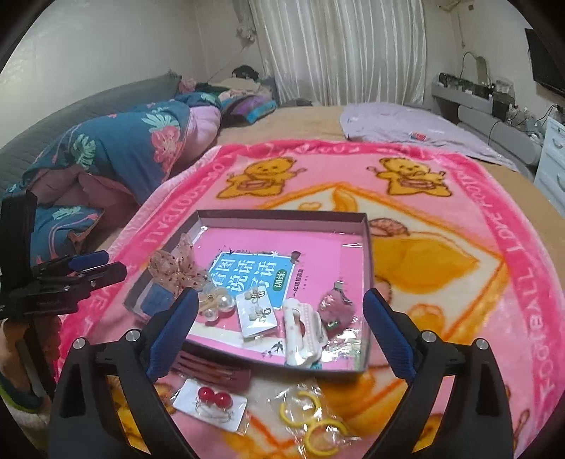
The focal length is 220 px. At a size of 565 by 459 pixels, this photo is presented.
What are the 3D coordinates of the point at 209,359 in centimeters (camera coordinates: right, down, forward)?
(-7.6, 13.7, 19.5)

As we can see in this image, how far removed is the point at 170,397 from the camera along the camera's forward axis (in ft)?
0.523

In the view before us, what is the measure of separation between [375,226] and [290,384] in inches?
10.60

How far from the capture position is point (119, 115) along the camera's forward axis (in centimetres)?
43.0

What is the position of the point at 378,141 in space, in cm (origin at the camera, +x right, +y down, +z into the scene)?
(32.3, -30.1, 61.9)

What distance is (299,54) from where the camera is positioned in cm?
190.7

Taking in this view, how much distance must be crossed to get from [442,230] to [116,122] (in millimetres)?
789

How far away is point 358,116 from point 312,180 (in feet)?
2.581

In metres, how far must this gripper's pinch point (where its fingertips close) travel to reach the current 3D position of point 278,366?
0.084

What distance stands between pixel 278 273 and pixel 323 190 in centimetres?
23.1

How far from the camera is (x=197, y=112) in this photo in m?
0.865

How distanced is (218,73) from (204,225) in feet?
8.802

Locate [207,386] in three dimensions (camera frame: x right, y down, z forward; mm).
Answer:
(-74, 156, 169)

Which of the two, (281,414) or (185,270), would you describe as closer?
(281,414)

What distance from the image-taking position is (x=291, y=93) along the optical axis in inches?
89.68

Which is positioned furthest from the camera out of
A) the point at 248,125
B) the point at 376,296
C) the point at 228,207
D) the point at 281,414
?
the point at 248,125

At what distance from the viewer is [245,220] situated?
0.372 metres

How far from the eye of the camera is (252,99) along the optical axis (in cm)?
124.2

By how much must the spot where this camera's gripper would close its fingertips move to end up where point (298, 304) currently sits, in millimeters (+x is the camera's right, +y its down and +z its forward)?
(18, 40, 88)

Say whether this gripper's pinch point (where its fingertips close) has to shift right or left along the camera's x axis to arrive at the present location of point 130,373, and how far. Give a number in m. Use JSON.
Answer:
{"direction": "left", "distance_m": 0.051}

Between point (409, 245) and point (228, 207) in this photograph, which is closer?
point (409, 245)

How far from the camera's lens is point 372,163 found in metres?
0.514

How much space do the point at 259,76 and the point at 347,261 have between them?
276.4 cm

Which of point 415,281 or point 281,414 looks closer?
point 281,414

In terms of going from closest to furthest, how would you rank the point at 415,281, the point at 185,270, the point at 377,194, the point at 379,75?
the point at 415,281
the point at 185,270
the point at 377,194
the point at 379,75

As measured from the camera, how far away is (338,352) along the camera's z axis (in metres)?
0.191

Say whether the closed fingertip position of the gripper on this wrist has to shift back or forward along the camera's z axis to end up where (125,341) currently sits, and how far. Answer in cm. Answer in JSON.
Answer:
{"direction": "back", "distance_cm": 6.9}
